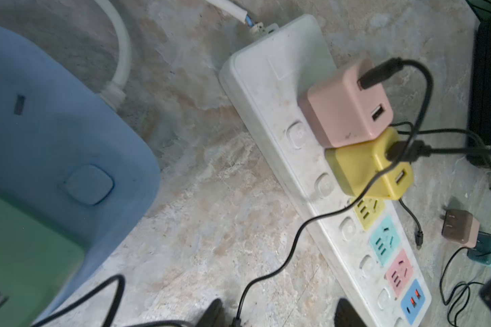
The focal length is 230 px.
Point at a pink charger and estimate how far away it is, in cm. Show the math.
Location: (348, 114)
Edge pixels: (311, 127), (383, 88)
Span in the image = sqrt((383 - 311)**2 + (127 - 88)**2) = 82 px
Actual span ~ 4.9 cm
Distance from the camera = focal length * actual span / span in the image = 230 * 4.9 / 82 = 13.7 cm
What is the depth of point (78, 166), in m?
0.10
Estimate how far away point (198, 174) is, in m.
0.15
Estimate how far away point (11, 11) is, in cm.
11.0
